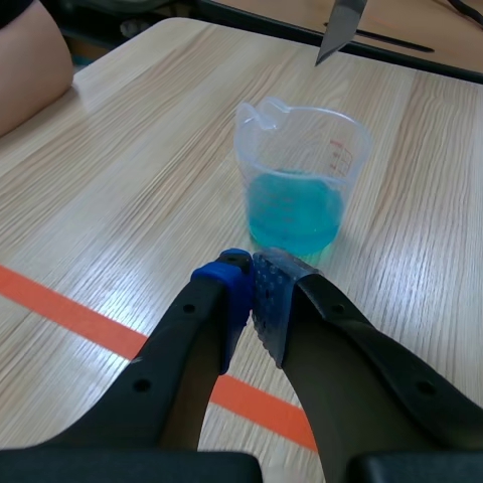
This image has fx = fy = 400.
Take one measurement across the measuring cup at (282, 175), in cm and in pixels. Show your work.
Real size ≈ 8.0 cm
Edge pixels: (239, 166), (351, 190)
Apparent size = √((351 - 239)² + (190 - 166)²) = 115 px
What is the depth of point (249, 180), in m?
0.280
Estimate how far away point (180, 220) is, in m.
0.347
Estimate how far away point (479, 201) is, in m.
0.376
